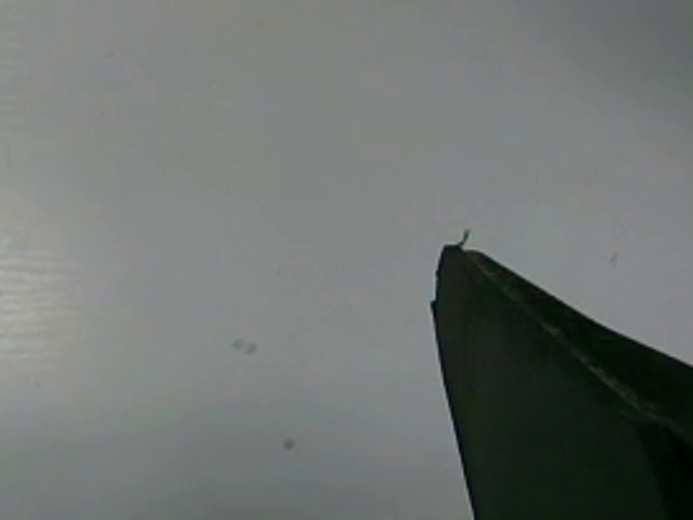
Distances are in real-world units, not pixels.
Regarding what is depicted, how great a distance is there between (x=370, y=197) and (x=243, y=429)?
0.105 m

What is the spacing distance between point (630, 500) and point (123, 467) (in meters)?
0.306

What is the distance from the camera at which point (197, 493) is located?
14.86 inches

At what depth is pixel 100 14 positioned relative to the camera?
0.383 metres

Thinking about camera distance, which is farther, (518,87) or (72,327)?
(518,87)

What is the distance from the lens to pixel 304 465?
391 millimetres

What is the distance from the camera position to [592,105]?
17.65 inches

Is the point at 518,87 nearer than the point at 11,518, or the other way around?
the point at 11,518

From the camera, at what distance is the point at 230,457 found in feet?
1.256

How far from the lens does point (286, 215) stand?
15.72 inches

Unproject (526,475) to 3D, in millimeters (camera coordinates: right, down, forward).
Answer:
(19, 23, 114)

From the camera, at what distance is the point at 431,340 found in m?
0.413

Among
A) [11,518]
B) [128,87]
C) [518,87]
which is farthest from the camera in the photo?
[518,87]

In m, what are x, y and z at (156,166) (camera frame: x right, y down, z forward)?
(-0.074, -0.036, 0.384)

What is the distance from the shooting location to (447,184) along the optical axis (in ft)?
1.386

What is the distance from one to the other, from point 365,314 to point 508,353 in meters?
0.287

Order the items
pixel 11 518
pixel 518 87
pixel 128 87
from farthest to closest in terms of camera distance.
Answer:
pixel 518 87 → pixel 128 87 → pixel 11 518

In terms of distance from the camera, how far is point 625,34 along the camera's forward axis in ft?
1.503

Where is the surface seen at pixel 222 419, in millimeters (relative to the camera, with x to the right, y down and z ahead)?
(-47, 60, 383)

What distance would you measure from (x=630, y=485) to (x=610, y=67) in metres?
0.391

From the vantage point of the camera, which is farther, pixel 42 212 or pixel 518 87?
pixel 518 87

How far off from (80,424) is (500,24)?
0.242m
